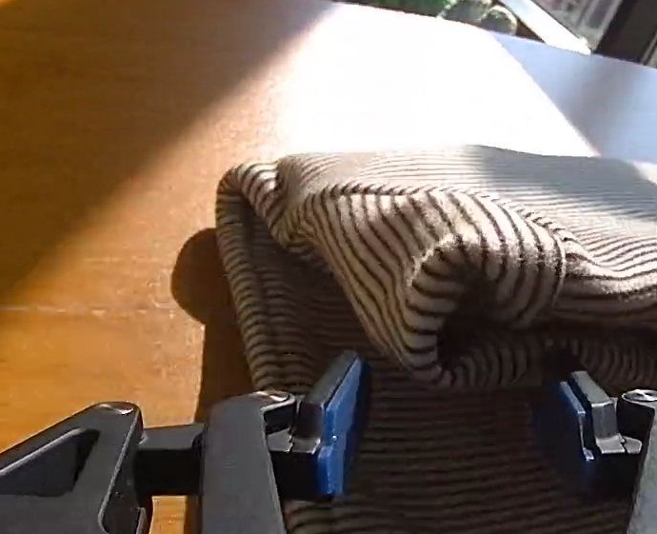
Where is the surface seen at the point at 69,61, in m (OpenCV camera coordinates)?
(-0.128, -0.094, 0.317)

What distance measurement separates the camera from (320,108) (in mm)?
354

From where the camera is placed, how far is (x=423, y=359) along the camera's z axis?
5.90 inches

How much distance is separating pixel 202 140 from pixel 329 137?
0.066 metres

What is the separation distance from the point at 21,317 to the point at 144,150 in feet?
0.331

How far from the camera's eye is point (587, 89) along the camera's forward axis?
0.492 metres

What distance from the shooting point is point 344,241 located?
16.4 centimetres

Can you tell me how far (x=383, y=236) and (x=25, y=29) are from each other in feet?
0.857

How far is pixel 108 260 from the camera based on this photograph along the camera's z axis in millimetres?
235

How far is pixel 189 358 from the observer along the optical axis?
0.713 feet

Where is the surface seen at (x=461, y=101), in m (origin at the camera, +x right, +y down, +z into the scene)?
(0.078, -0.098, 0.411)

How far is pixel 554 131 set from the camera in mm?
426

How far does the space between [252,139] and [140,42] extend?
0.093 metres

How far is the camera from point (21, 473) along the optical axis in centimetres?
8.3

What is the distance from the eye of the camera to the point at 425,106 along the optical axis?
0.391m

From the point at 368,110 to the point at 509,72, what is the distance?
0.501 ft

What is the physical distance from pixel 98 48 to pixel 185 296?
167 mm

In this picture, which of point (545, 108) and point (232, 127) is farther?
point (545, 108)

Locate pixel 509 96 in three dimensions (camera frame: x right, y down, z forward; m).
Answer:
(0.116, -0.110, 0.440)
